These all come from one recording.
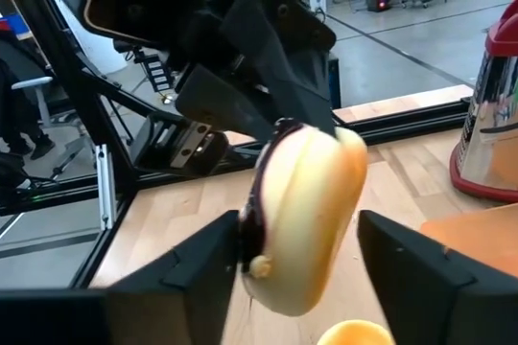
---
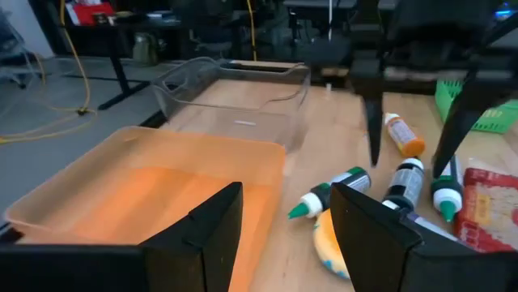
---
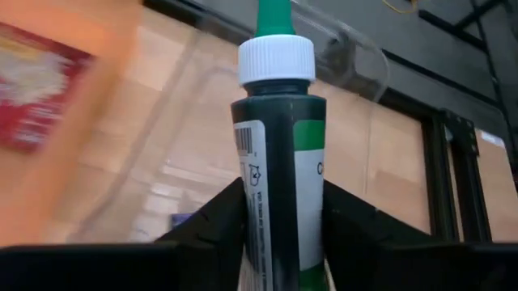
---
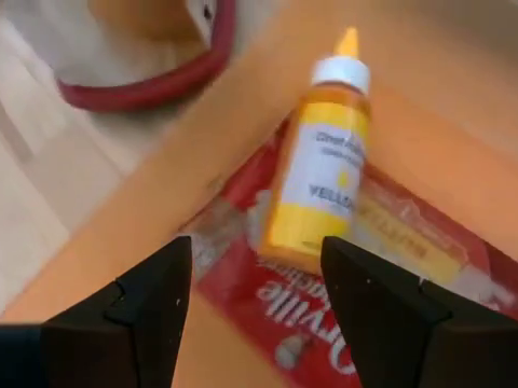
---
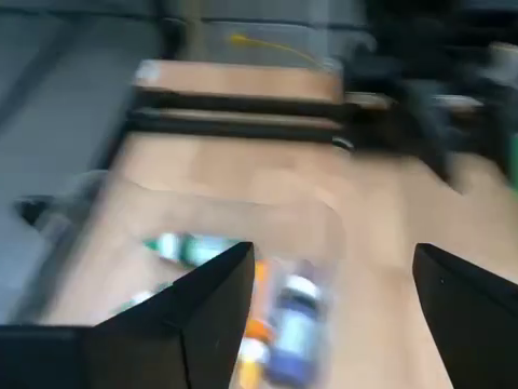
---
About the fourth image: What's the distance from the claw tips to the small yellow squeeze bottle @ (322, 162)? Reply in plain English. 5.3 centimeters in a straight line.
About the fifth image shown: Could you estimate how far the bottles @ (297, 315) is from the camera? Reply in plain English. About 32.7 centimeters.
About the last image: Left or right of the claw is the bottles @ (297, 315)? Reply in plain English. Hmm, left.
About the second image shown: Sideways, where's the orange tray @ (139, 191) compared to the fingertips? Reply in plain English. Maybe 18.8 centimeters left.
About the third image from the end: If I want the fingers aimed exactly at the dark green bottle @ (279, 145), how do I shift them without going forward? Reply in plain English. 0.4 centimeters left and 2.8 centimeters up, then it's aligned.
